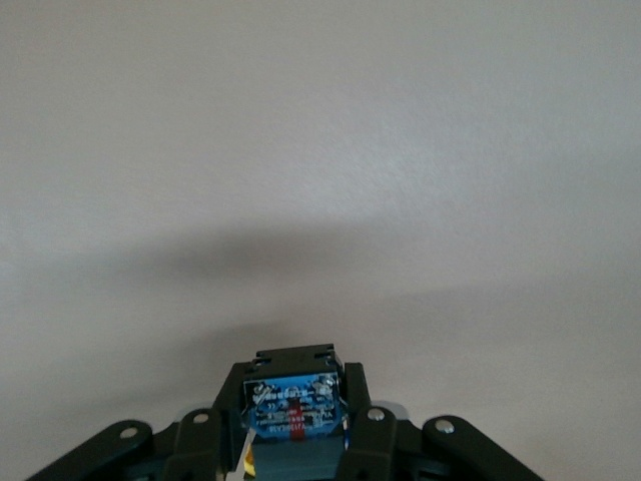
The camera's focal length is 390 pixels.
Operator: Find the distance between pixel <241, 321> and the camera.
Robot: The camera is 24.3 centimeters from pixel <241, 321>.
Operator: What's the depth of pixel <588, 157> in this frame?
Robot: Maybe 23.8 centimeters.
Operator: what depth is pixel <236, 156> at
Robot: About 23.6 centimeters from the camera.
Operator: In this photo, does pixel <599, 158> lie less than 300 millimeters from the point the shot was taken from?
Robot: yes
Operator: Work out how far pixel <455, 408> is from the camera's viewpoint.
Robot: Pixel <455, 408> sits about 24.9 centimeters away.
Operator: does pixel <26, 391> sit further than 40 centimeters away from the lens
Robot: no
